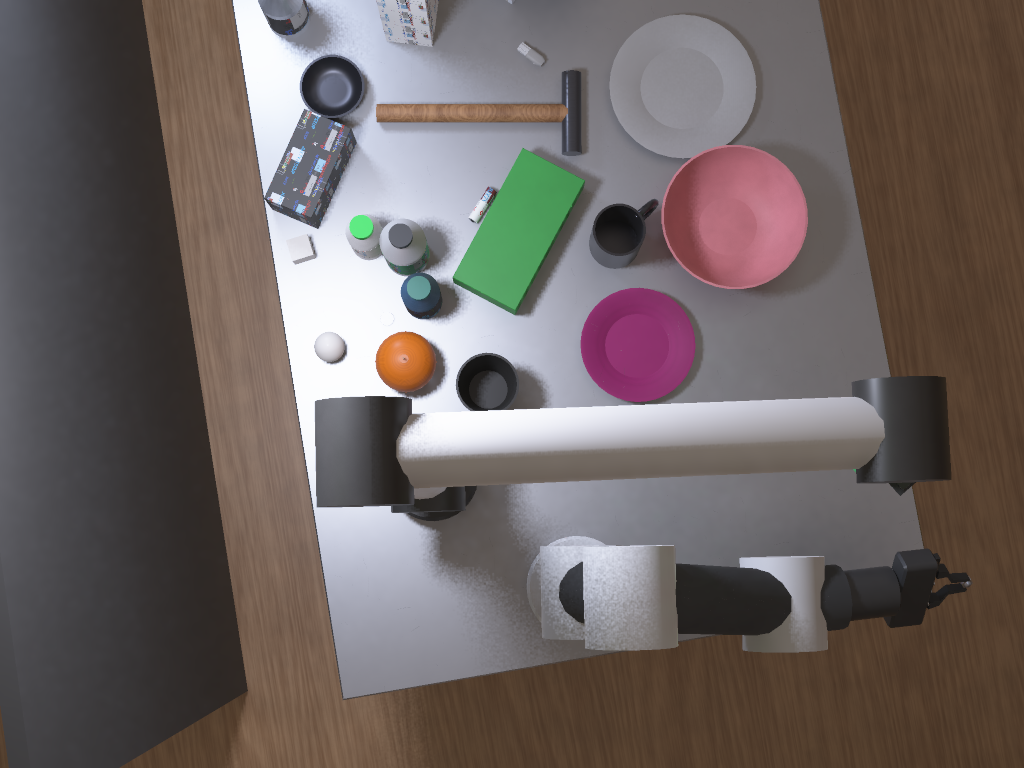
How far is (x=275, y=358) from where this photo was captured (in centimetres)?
279.8

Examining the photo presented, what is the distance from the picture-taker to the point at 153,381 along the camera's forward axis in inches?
94.38

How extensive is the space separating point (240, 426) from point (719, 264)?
39.44 inches

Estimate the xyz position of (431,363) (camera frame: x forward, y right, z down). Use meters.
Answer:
(2.096, -0.104, -0.026)

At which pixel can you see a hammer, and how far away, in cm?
(504,113), 215.7 cm

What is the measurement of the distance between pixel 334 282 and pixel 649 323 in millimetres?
422

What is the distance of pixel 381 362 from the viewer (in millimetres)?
2089

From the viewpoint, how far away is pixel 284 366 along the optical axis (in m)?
2.796

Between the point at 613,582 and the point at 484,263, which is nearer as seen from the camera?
the point at 613,582

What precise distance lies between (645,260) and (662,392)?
180 mm

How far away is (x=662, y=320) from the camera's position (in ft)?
7.054

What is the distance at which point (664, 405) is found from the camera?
1.538 meters

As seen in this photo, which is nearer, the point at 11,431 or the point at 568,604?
the point at 11,431

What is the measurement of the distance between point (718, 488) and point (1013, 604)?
2.904 ft

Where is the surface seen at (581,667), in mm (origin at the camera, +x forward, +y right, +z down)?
(2750, 118, 480)

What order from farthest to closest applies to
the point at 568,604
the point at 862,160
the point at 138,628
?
the point at 862,160, the point at 138,628, the point at 568,604

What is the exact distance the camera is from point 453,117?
2.159 m

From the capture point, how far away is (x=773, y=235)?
7.062ft

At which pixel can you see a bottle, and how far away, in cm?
[404, 247], 203.0 cm
